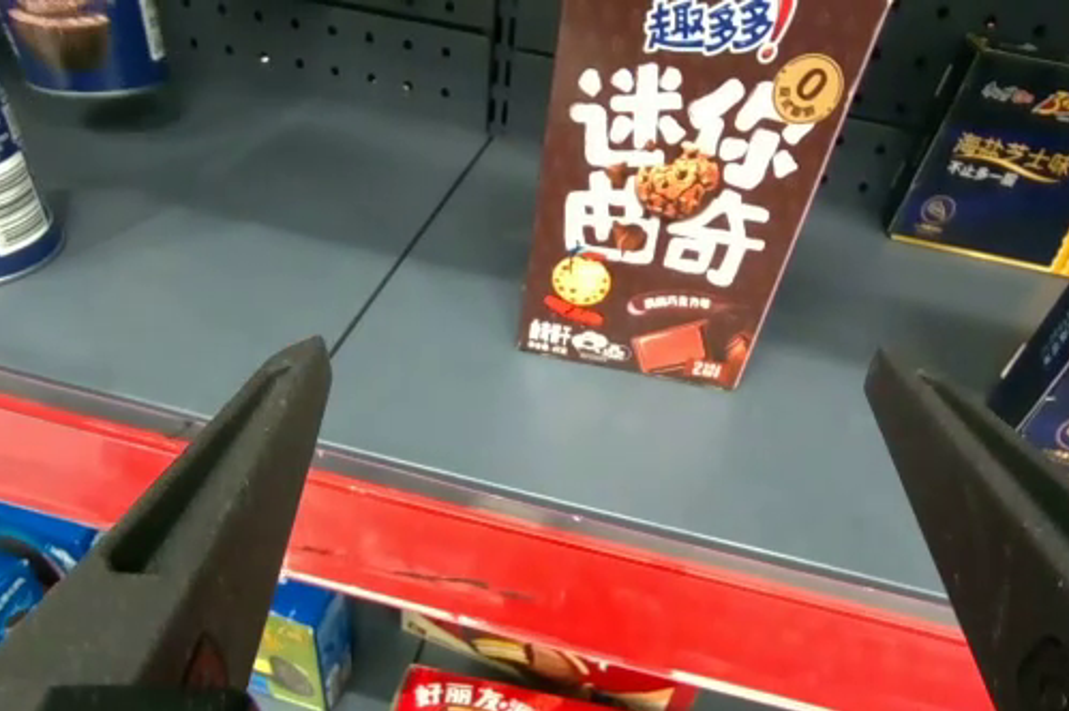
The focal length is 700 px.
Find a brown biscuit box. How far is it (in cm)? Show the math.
Position in the image: (701, 86)
Edge pixels: (546, 155), (811, 194)
Size in pixels = sqrt((811 - 546)^2 + (194 - 155)^2) = 268 px
Real size ≈ 8.8 cm
Distance = focal length * real size / size in pixels = 700 * 8.8 / 268 = 23.0 cm
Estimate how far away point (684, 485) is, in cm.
24.2
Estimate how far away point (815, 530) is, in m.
0.234
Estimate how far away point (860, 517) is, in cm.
24.2
